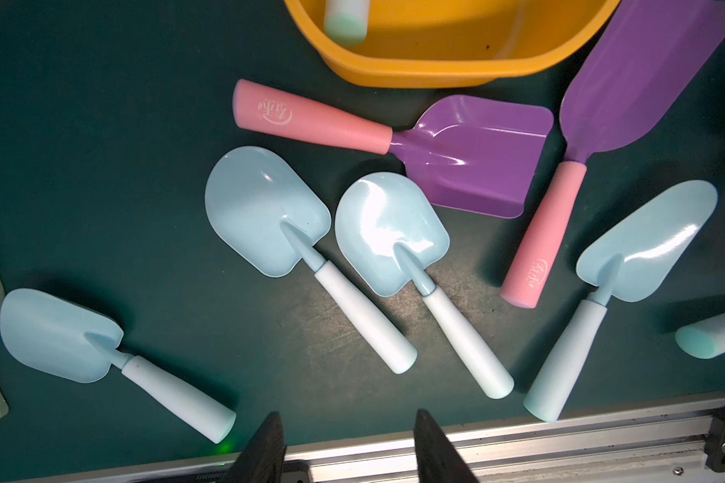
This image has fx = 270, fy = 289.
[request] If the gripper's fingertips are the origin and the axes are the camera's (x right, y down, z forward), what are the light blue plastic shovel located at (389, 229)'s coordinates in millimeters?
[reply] (31, -67, 111)
